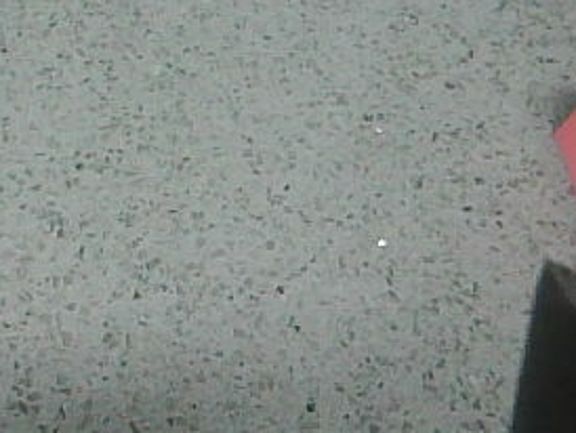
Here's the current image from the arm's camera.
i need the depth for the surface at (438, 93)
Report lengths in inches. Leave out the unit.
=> 13.3
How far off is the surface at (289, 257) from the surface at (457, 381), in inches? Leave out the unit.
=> 2.2
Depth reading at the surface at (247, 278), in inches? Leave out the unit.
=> 11.7
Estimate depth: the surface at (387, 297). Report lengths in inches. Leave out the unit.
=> 12.0
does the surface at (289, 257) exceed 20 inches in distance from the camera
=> No
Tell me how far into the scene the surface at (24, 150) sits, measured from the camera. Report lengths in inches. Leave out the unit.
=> 11.7
